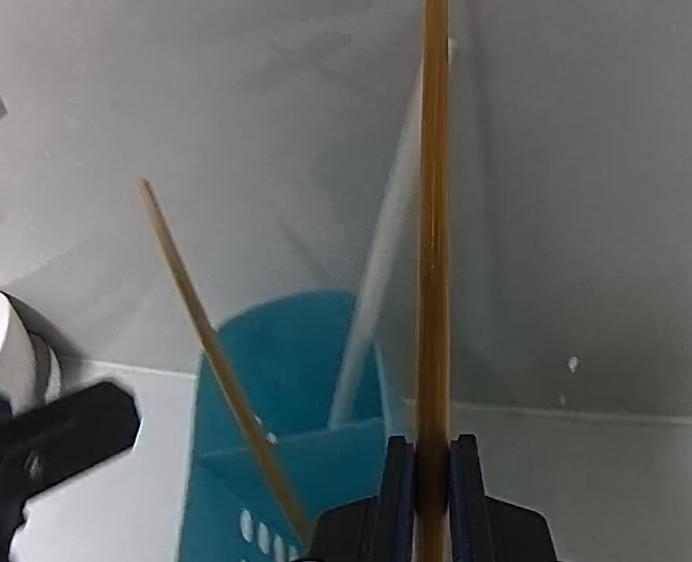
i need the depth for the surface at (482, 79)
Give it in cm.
~21.1 cm
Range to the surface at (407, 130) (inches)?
~9.0 in
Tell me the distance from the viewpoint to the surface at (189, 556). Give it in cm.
~20.9 cm
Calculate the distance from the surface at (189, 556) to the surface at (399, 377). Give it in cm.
~18.0 cm
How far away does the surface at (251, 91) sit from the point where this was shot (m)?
~0.250 m
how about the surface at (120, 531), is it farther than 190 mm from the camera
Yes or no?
yes
